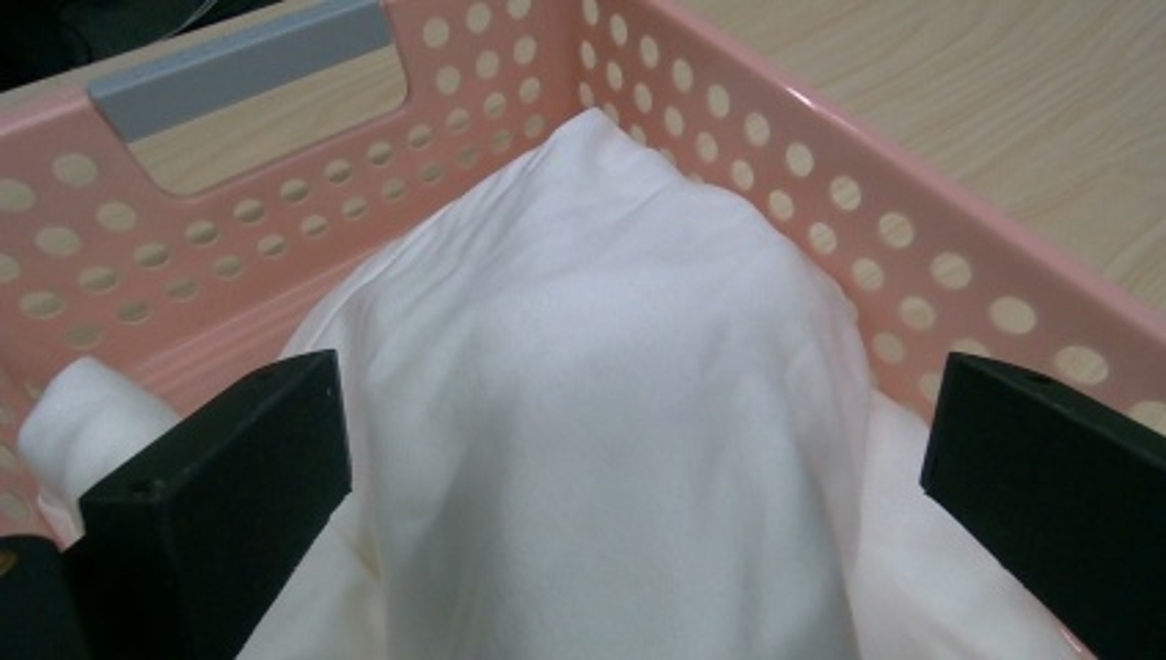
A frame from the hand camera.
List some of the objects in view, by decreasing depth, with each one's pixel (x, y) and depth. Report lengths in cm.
- pink plastic basket: [185, 295], 19.0 cm
- white cloth: [598, 405], 10.4 cm

